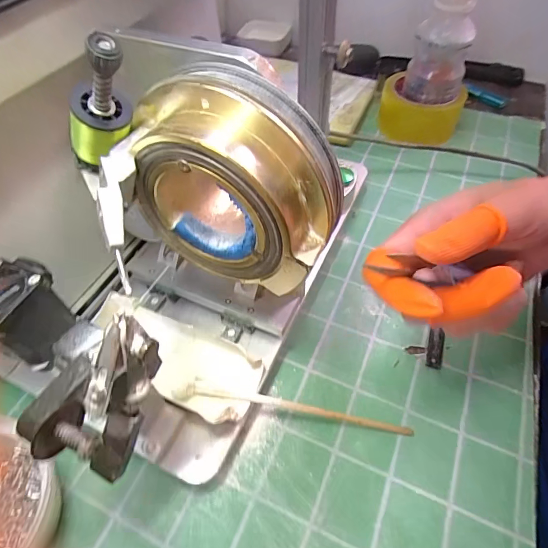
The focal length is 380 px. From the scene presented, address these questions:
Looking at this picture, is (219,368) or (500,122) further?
(500,122)

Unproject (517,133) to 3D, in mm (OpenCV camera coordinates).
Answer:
(303, -175, 475)

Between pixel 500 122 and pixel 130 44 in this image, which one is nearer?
pixel 130 44

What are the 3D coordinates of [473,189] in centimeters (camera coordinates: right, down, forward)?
(11.8, -5.0, 22.5)

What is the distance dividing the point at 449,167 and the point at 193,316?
33.8cm

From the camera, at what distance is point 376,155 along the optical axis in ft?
1.50

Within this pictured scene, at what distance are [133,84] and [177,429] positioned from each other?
21.2 centimetres

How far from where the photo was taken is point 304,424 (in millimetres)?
275

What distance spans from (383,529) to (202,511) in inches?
4.48

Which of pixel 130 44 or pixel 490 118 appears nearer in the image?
pixel 130 44

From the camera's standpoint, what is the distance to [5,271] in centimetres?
23.1

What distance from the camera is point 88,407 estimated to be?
0.16 meters

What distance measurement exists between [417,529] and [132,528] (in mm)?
178

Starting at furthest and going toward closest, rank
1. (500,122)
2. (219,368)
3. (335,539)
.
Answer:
(500,122)
(219,368)
(335,539)

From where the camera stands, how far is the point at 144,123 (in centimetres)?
19.6

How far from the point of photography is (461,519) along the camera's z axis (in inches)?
9.32

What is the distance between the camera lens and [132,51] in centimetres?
19.6

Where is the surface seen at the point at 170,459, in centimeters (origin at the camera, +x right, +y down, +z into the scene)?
(-6.6, 11.9, 24.4)

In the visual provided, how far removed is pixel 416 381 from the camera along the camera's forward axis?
290 millimetres

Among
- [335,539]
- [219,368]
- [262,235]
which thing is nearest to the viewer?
[262,235]

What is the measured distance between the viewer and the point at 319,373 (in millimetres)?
299

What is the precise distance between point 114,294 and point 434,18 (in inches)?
16.50
